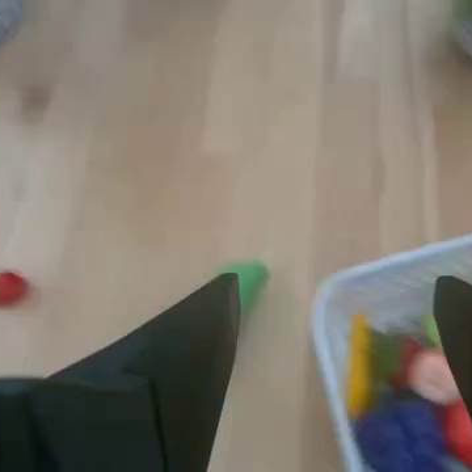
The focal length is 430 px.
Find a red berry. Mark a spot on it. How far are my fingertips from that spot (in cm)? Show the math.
Where the fingertips would meet: at (334, 304), depth ~ 10.9 cm
Red berry: at (8, 283), depth ~ 29.7 cm
Forward = object depth - fingertip depth = 29.7 - 10.9 = 18.8 cm
Right of the fingertips ~ -21.1 cm
Down from the fingertips ~ 1.8 cm
Distance = sqrt(forward**2 + right**2 + down**2) = sqrt(18.8**2 + (-21.1)**2 + 1.8**2) = 28.3 cm
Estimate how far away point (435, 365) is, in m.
0.245
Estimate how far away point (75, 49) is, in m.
0.388
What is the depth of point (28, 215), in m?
0.333
